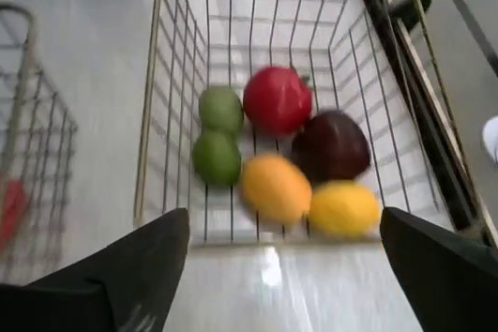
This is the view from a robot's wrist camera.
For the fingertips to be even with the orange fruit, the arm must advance 147 millimeters.
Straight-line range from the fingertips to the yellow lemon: 172 millimeters.
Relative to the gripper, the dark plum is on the right.
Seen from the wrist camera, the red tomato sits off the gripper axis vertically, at 18 millimeters up.
